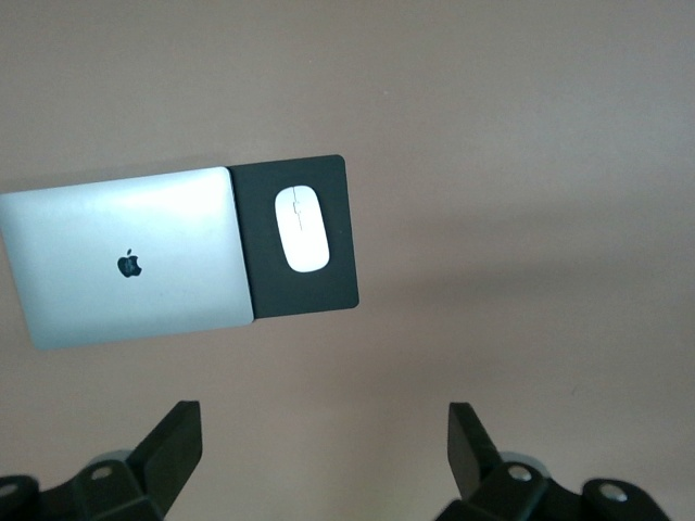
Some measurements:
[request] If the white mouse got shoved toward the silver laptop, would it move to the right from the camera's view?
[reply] No.
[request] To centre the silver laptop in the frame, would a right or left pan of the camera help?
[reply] Left.
